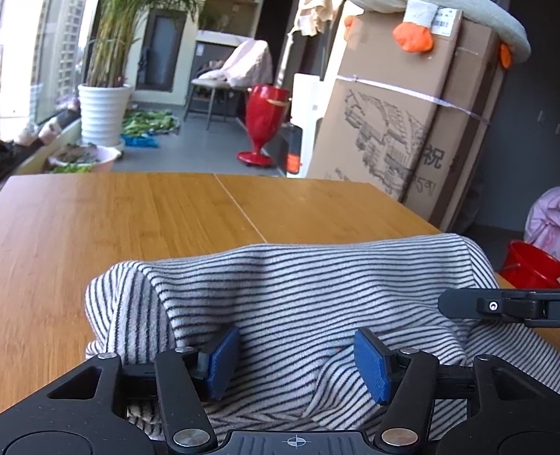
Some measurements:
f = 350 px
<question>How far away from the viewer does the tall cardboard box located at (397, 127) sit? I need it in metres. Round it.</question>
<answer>Roughly 0.70 metres</answer>
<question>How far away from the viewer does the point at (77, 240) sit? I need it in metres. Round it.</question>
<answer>Roughly 0.25 metres</answer>
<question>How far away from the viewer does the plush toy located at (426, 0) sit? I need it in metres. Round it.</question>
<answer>Roughly 0.55 metres</answer>
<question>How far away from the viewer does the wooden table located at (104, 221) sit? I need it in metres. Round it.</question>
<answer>Roughly 0.29 metres</answer>
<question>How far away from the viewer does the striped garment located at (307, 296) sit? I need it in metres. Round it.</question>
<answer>Roughly 0.16 metres</answer>
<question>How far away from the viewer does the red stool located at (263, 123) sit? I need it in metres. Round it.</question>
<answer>Roughly 2.13 metres</answer>
